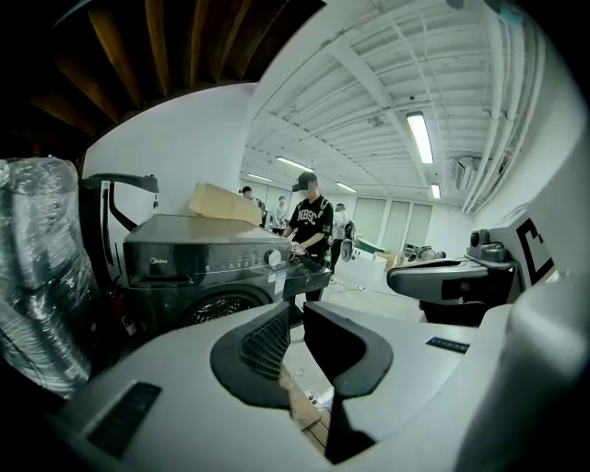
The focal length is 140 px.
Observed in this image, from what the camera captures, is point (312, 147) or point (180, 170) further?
point (312, 147)

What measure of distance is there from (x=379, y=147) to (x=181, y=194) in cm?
326.2

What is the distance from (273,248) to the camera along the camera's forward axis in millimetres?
537

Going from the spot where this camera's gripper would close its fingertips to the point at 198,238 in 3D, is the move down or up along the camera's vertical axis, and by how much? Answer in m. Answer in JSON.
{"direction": "up", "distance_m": 0.042}

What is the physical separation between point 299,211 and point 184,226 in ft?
3.583

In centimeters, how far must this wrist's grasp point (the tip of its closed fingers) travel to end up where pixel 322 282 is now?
100.2

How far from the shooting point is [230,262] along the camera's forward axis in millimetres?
420

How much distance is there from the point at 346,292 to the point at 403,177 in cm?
334.4

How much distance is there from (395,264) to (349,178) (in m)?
3.112

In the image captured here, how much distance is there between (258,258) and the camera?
0.493m

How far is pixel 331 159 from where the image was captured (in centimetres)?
339.1

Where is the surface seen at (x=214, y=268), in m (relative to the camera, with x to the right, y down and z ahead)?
(-0.252, 0.105, 0.385)

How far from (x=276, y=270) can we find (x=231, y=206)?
68.6 centimetres

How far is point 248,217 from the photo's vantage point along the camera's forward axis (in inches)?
41.61

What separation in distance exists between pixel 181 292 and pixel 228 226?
15.75 inches

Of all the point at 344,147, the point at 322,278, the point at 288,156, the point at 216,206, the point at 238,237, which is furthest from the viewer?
the point at 288,156

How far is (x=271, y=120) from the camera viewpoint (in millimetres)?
1986

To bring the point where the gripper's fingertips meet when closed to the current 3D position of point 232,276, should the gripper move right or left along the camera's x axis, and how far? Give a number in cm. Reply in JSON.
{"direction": "left", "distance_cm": 22.1}

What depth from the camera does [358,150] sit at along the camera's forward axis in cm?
263.5

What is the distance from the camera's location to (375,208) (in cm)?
488.9

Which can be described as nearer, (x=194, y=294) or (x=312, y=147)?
(x=194, y=294)

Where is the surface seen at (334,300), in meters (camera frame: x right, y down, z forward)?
(0.594, 1.030, 2.026)

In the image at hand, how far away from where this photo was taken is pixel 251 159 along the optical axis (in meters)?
4.310

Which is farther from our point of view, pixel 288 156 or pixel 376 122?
pixel 288 156

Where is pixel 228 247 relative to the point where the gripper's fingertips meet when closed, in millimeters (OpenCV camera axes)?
(-220, -13, 295)

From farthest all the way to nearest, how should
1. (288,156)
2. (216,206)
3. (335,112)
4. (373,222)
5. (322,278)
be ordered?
(373,222) > (288,156) > (335,112) > (322,278) > (216,206)

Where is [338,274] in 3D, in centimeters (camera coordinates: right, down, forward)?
(97.3, 91.1, 304.8)
